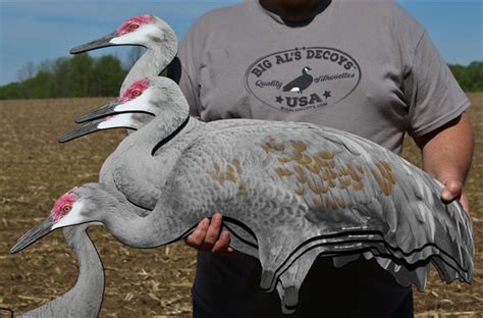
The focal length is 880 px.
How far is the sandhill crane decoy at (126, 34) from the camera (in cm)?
265.6
